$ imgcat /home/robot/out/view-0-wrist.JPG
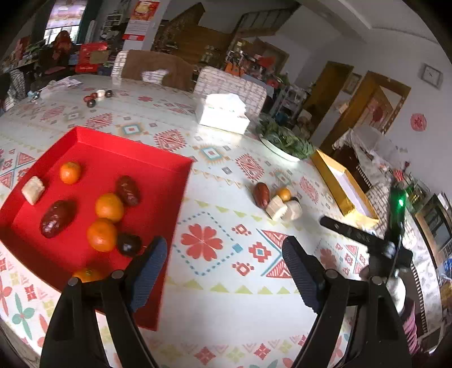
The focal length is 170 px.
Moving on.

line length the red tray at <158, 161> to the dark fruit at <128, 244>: 6.0 inches.
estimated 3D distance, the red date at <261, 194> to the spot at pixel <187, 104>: 16.6 inches.
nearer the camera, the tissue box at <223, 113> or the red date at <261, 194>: The red date.
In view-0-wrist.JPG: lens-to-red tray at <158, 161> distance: 10.3 inches.
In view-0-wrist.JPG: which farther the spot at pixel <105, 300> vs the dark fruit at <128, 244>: The dark fruit at <128, 244>.
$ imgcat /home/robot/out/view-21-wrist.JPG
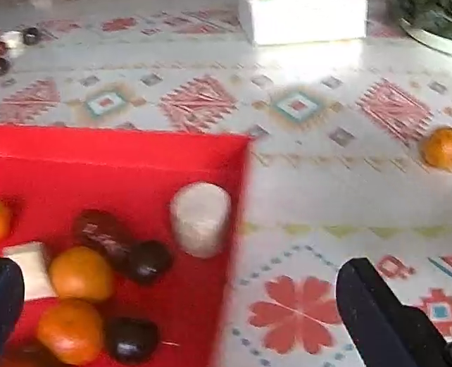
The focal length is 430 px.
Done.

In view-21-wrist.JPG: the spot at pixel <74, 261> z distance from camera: 8.8 inches.
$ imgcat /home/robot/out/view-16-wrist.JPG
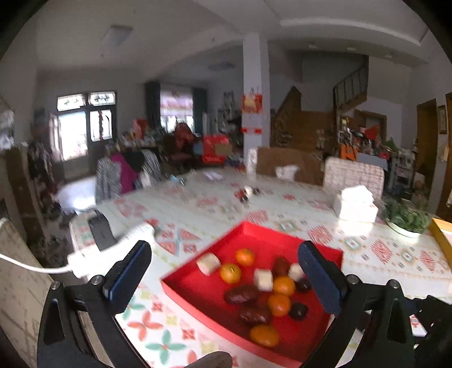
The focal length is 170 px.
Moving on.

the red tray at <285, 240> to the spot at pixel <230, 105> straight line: 248.5 inches.
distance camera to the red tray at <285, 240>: 13.1 inches.
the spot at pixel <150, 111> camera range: 186.4 inches.
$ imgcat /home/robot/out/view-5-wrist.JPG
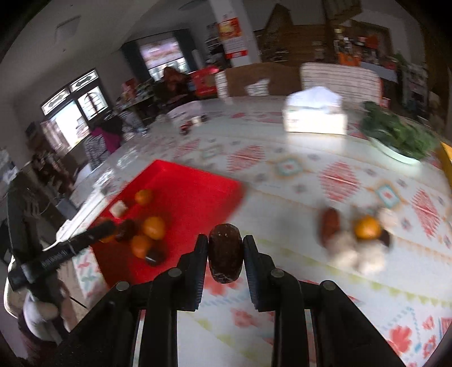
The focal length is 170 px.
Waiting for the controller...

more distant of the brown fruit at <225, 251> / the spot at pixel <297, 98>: The spot at pixel <297, 98>.
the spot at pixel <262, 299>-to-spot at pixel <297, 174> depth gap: 7.9 inches.
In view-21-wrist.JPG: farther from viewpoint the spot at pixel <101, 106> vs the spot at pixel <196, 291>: The spot at pixel <101, 106>.
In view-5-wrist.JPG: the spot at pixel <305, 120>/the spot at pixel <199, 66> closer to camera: The spot at pixel <305, 120>.
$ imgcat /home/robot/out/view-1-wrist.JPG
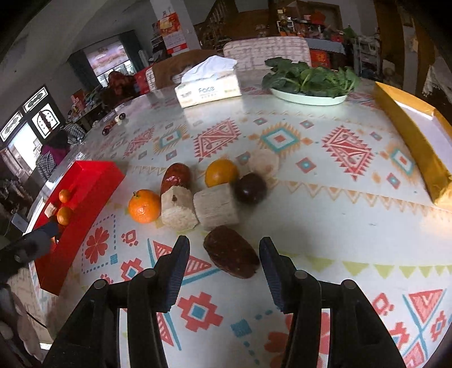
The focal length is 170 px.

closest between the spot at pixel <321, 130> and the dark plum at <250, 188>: The dark plum at <250, 188>.
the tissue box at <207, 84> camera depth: 12.1 inches.
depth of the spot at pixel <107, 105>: 99.6 inches.
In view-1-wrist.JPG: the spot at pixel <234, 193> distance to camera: 5.7 inches.
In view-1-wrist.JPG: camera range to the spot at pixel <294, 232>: 5.1 inches.
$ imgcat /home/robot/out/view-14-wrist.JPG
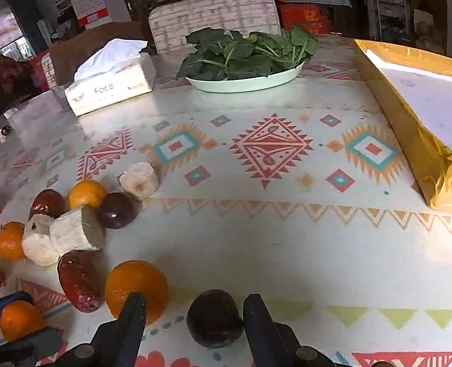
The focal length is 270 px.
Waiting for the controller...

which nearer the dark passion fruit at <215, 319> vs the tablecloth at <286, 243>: The dark passion fruit.
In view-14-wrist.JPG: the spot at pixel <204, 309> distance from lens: 4.5 inches.
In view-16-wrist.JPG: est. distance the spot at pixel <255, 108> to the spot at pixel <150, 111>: 149.5 inches.
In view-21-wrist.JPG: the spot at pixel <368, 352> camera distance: 3.7 inches.
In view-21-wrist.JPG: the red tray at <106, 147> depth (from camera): 12.5 inches.
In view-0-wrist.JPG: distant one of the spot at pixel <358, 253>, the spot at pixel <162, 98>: The spot at pixel <162, 98>.
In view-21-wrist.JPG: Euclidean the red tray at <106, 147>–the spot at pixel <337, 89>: 8.8 inches.
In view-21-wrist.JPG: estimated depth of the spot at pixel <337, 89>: 15.8 inches.
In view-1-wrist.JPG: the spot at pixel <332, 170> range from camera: 6.1 inches.
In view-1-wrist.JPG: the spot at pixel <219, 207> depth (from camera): 5.0 inches.
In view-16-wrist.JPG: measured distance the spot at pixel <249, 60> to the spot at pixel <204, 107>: 179.7 inches.
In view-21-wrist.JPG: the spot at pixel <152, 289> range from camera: 9.6 inches.
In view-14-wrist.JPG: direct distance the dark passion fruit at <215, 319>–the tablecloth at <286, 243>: 2.7 inches.
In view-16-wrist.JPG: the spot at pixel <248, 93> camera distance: 98.1 inches.
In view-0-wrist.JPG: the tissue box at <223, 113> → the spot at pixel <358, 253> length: 20.0 inches.
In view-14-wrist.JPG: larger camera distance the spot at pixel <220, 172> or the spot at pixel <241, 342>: The spot at pixel <220, 172>.
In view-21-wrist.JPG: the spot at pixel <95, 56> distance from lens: 19.3 inches.
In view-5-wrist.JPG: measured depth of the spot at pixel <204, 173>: 10.9 inches.
